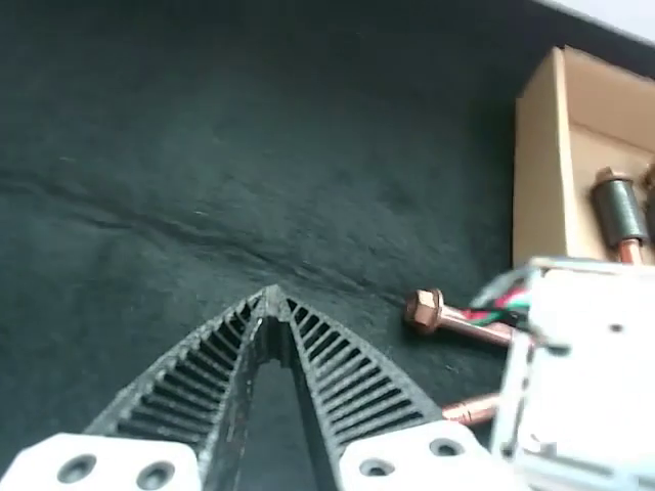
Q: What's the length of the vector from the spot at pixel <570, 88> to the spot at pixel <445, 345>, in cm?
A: 17.4 centimetres.
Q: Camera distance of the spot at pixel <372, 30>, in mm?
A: 281 millimetres.
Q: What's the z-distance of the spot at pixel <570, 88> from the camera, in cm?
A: 26.4 centimetres.
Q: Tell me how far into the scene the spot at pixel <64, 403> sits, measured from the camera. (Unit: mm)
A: 147 millimetres.
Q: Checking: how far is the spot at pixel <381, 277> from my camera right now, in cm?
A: 19.9 centimetres.
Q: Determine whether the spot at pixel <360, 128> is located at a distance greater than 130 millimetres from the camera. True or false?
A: True.
